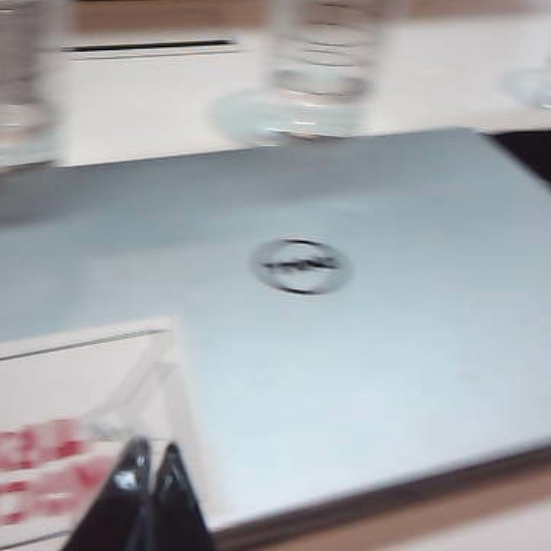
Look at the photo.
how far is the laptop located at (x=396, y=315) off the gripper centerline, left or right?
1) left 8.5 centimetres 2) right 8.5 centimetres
2
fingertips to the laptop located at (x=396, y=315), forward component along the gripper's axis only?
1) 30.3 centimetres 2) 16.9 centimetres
2
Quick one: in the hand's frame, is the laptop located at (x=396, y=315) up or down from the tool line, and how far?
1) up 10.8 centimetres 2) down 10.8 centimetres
2
